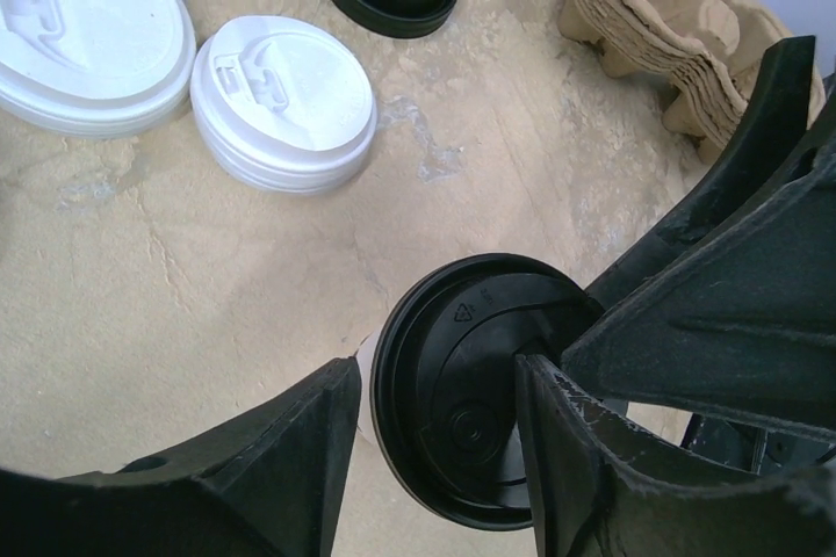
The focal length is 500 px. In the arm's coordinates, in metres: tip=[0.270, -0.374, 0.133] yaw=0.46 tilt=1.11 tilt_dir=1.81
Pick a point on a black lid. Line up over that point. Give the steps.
Black lid: at (496, 308)
Spot straight below the gripper: (438, 367)
Offset right in the picture ≈ 0.016 m
Offset up in the picture ≈ 0.019 m
Picture right, in the arm's axes = (cos(yaw), sin(yaw)) = (cos(0.46), sin(0.46)) = (0.896, 0.444)
Picture up, in the arm's axes = (-sin(yaw), cos(yaw)) = (-0.444, 0.896)
Move = offset right * picture right + offset up * picture up = 0.016 * (0.896, 0.444) + 0.019 * (-0.444, 0.896) = (0.006, 0.024) m
Goal = tip + move = (0.270, -0.374) + (0.006, 0.024) = (0.276, -0.350) m
Distance to move = sqrt(0.006^2 + 0.024^2) = 0.025 m
Already lined up (within 0.02 m)? 0.025 >= 0.02, so no
